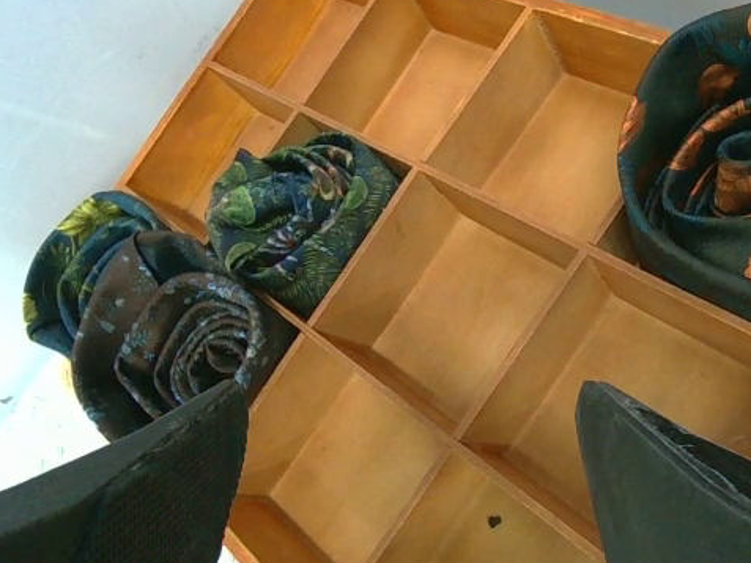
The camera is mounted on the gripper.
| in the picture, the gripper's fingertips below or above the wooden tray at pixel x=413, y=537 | Above. |
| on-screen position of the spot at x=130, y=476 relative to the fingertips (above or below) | Below. |
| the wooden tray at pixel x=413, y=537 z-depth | 256mm. |
